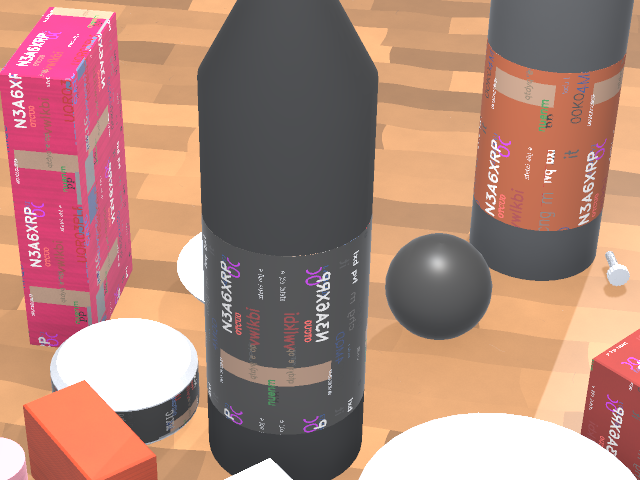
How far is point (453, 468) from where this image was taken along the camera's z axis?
0.792 meters

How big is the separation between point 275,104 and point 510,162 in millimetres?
298

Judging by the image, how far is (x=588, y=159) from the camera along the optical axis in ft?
2.988

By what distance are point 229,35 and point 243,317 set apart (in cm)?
14.7

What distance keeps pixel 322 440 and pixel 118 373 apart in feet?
0.416

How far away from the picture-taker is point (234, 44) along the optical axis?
2.174 ft

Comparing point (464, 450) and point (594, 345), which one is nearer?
point (464, 450)

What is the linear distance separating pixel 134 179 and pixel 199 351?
0.215 meters

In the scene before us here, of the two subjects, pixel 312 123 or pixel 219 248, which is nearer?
pixel 312 123

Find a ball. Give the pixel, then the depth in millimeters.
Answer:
(438, 286), 857 millimeters

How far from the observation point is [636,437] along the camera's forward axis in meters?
0.774

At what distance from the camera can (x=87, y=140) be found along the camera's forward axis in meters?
0.821

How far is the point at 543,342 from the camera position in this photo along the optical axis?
0.899 meters

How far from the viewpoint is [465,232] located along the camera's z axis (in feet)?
3.294

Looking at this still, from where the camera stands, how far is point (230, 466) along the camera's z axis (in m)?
0.789

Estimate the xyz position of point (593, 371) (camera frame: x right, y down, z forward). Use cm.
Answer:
(15.0, 7.2, 78.1)

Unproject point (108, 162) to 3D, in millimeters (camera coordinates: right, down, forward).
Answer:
(-129, -47, 871)

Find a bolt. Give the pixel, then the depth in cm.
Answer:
(616, 271), 94.5 cm

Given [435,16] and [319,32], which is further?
[435,16]
